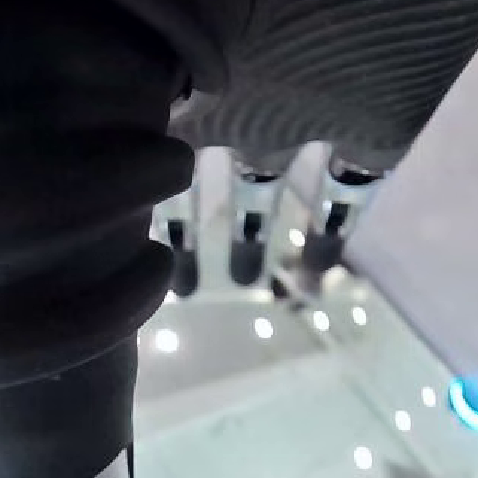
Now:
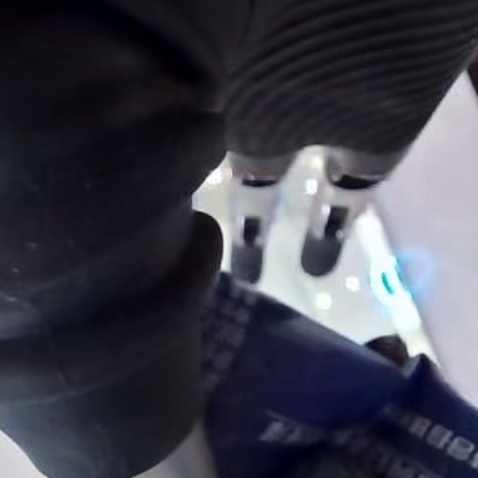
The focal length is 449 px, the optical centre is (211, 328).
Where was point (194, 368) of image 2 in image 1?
on the gripper
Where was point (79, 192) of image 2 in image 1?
on the gripper
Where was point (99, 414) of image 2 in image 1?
on the gripper
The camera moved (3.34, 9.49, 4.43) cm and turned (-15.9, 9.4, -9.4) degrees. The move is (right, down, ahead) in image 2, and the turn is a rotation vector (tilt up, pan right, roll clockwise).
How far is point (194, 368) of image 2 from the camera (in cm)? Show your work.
Match in image 1: it moves with the camera, so can't triangulate
Depth by eye ≈ 8.7 cm
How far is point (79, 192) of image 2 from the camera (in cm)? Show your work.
Match in image 1: it moves with the camera, so can't triangulate
Depth by eye ≈ 5.6 cm
